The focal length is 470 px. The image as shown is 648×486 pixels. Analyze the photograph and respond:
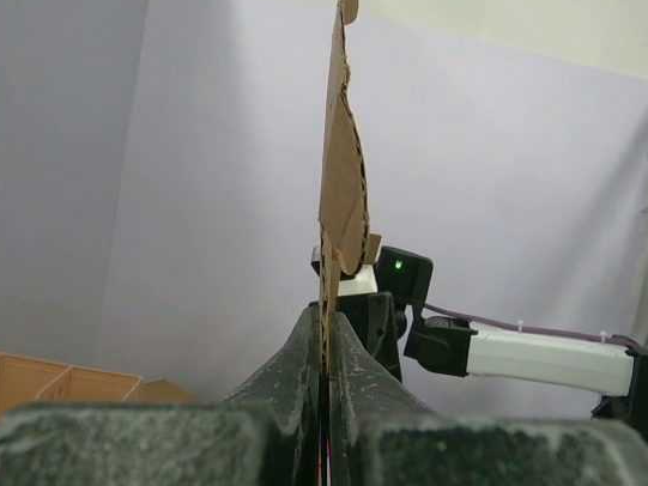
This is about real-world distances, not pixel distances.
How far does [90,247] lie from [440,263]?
2.167 feet

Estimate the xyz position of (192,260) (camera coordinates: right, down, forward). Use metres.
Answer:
(-0.257, 0.034, 0.918)

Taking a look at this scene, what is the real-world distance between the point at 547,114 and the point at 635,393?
0.556 meters

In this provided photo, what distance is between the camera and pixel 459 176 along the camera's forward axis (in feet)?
2.879

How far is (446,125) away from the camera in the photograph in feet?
2.871

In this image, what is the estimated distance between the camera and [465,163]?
2.875ft

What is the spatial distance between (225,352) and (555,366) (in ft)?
1.989

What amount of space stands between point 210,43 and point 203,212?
0.313 m

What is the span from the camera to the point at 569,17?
2.855ft

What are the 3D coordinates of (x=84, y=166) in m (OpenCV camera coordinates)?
(-0.415, -0.132, 0.819)

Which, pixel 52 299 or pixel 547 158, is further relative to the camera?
pixel 547 158

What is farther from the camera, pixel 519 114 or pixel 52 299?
pixel 519 114

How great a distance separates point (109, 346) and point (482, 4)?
98.7 centimetres

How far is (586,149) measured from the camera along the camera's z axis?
87.0 cm

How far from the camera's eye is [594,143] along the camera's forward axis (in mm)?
870

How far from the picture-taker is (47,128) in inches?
28.30

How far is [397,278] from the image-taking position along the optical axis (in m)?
0.560

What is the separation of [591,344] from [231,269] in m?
0.620

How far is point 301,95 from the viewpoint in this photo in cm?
87.8

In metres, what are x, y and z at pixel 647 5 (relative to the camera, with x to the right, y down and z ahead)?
(0.596, -0.438, 0.865)
